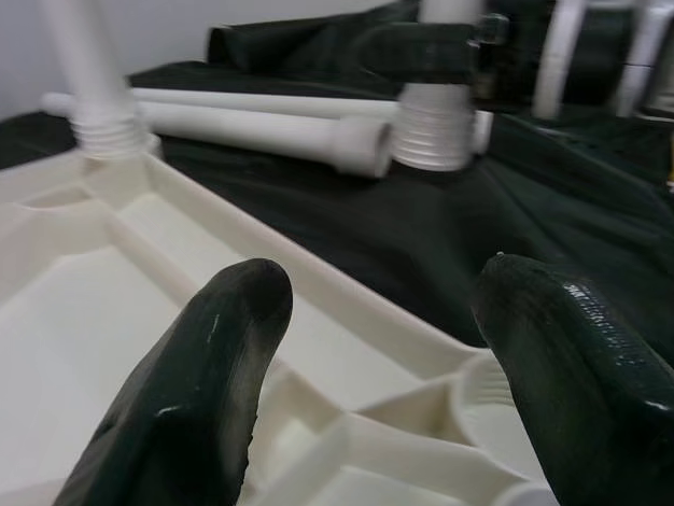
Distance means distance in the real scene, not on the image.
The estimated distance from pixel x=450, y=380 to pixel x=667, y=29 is 178mm.
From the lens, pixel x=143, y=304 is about 195mm away.
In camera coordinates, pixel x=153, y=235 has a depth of 237mm.
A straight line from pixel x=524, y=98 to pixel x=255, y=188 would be 176mm long.
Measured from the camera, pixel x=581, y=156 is 330mm away.
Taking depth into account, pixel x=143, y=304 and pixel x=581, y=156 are 322mm apart.
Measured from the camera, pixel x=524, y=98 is 211mm away.
